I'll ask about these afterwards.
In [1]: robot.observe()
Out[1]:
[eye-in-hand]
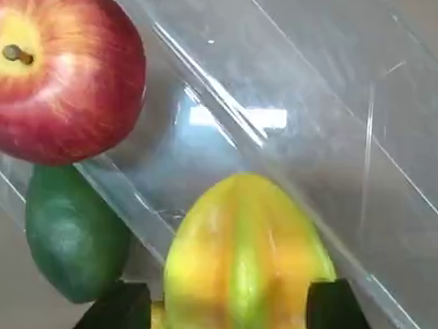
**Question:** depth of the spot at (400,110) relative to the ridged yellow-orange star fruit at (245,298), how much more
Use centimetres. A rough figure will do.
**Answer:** around 14 centimetres

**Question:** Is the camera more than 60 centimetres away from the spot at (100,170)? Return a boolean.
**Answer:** false

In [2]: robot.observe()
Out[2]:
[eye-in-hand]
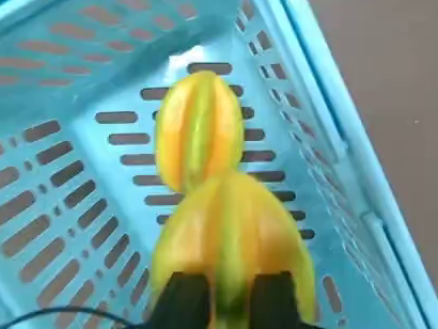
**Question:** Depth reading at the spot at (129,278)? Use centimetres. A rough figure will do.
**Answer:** around 35 centimetres

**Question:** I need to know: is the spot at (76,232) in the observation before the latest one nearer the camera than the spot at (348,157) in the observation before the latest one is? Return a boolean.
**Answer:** true

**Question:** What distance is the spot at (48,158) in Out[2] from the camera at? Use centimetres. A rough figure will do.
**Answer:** around 32 centimetres

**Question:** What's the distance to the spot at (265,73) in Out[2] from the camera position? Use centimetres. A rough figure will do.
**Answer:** around 30 centimetres

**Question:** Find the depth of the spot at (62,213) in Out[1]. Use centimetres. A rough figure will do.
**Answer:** around 24 centimetres

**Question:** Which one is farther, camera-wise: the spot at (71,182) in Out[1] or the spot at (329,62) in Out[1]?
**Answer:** the spot at (329,62) in Out[1]

